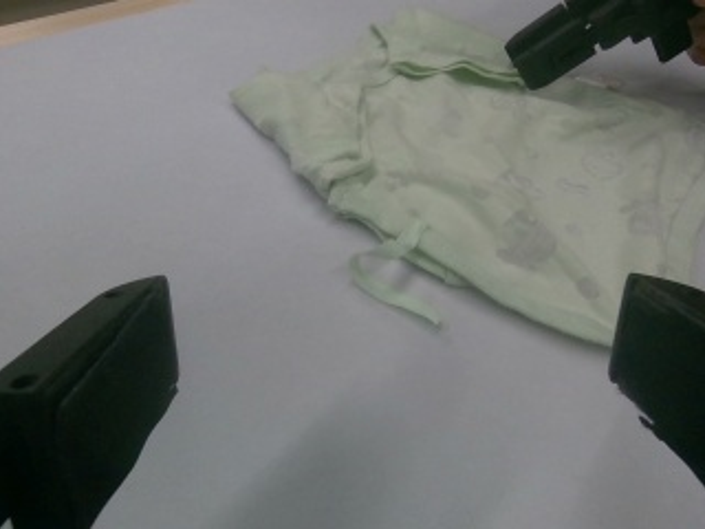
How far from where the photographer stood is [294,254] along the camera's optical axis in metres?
0.197

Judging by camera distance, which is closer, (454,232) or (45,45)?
(454,232)

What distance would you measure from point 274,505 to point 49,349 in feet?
0.289

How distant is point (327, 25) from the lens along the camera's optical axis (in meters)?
0.368

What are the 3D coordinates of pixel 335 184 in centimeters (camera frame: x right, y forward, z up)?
(-0.7, 21.1, 3.5)

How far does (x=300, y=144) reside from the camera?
0.230m

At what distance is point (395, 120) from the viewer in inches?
10.40

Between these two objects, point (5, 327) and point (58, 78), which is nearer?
point (5, 327)

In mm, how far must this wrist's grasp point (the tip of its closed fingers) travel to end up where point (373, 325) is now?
62

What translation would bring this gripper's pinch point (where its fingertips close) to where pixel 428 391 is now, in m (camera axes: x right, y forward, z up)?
(0.017, 0.043, -0.034)

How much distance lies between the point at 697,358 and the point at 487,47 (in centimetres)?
30.7

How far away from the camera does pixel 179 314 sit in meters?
0.173

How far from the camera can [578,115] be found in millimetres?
274

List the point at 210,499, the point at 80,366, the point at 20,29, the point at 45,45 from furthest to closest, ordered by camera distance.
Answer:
the point at 20,29
the point at 45,45
the point at 210,499
the point at 80,366

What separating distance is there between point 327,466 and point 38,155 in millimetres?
211

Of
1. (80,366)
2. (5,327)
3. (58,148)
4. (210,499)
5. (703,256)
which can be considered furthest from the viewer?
(58,148)

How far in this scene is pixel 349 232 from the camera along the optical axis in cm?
20.7

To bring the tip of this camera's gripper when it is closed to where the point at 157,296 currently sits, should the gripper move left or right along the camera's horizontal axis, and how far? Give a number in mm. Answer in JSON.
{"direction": "left", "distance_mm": 41}

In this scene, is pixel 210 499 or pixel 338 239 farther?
pixel 338 239

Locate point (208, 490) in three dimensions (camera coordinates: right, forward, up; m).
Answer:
(-0.040, 0.132, -0.063)

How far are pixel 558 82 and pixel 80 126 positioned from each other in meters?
0.286

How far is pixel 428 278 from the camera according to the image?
0.622 feet

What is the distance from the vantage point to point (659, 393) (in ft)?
0.268

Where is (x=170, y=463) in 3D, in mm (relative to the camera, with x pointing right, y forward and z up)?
(-52, 136, -57)

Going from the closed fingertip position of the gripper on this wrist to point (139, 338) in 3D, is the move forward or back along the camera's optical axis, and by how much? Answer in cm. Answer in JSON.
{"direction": "back", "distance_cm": 3.8}

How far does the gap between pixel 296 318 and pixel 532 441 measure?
0.287 feet
